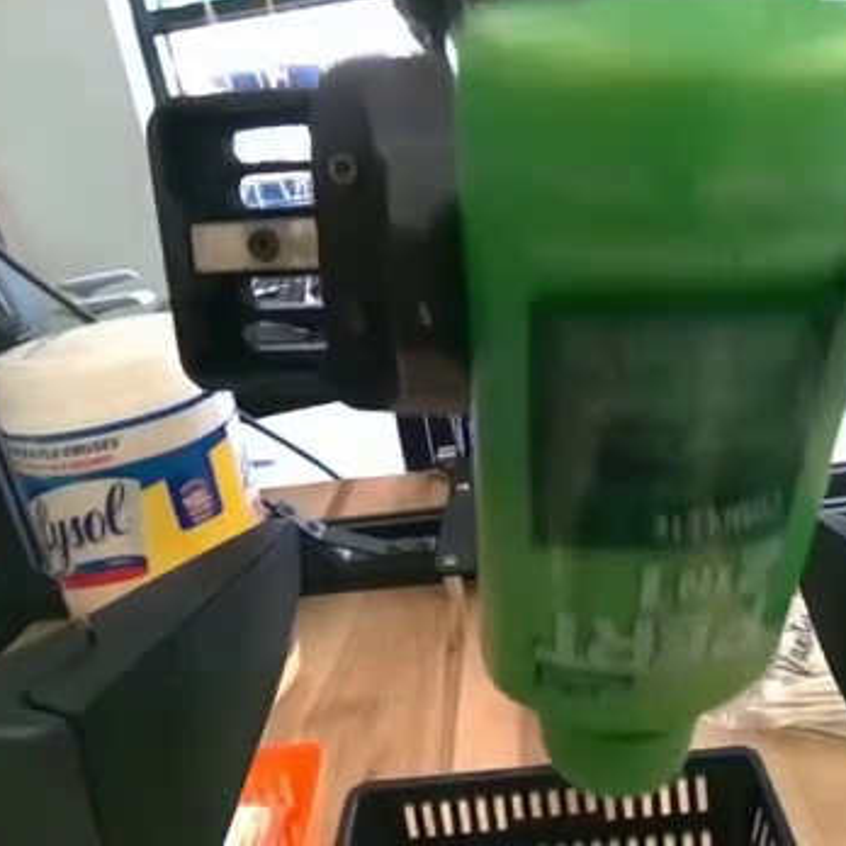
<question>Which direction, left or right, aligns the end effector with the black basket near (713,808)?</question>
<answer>right</answer>
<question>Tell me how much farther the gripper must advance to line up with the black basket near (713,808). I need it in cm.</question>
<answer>12 centimeters</answer>
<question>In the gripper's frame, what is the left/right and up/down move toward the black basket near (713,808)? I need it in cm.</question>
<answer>7 centimeters to the right / 19 centimeters down</answer>
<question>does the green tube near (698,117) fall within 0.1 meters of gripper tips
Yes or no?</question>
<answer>yes</answer>
